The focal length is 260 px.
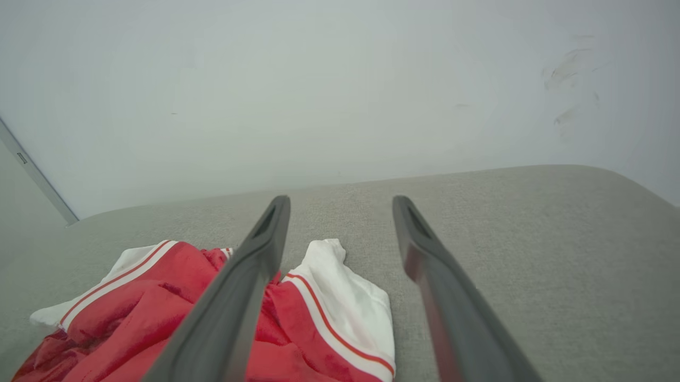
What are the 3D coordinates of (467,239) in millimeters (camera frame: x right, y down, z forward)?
(143, 56, 283)

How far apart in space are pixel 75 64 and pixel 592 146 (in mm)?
1191

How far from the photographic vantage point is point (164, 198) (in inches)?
30.00

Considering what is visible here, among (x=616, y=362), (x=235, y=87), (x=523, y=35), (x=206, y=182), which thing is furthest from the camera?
(x=206, y=182)

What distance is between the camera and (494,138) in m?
0.540

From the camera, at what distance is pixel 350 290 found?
0.226 metres

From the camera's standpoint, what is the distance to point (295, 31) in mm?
494

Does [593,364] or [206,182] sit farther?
[206,182]

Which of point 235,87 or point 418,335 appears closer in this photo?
point 418,335

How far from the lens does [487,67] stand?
47.8cm

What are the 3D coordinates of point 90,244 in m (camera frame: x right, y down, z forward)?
(-0.444, 0.102, 0.444)

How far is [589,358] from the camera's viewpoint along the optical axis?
0.543 feet

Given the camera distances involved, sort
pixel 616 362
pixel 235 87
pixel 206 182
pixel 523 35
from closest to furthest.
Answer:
1. pixel 616 362
2. pixel 523 35
3. pixel 235 87
4. pixel 206 182

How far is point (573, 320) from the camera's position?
0.619ft

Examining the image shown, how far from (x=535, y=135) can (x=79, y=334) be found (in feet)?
2.464

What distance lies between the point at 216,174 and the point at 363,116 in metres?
0.419

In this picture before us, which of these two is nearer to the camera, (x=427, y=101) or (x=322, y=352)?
(x=322, y=352)

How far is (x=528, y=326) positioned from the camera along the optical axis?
193 mm

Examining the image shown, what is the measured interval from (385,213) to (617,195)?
0.292m

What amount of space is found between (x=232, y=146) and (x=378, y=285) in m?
0.530

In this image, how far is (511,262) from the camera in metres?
0.246

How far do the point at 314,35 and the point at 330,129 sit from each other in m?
0.186

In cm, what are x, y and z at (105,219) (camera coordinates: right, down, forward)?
(-50.3, 6.8, 54.2)
